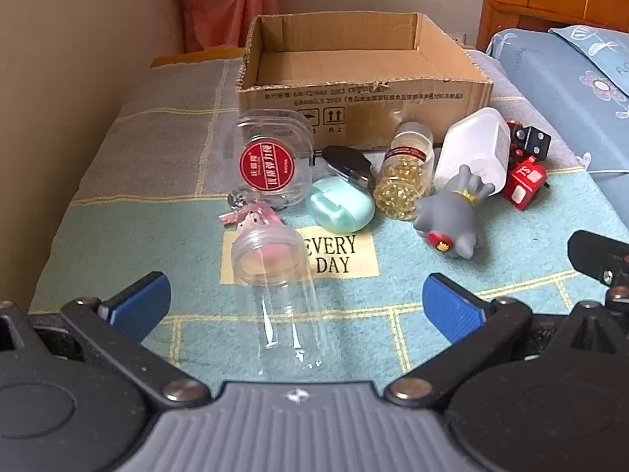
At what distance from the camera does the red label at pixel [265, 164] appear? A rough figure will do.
31cm
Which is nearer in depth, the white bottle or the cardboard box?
the white bottle
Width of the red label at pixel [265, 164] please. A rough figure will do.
4cm
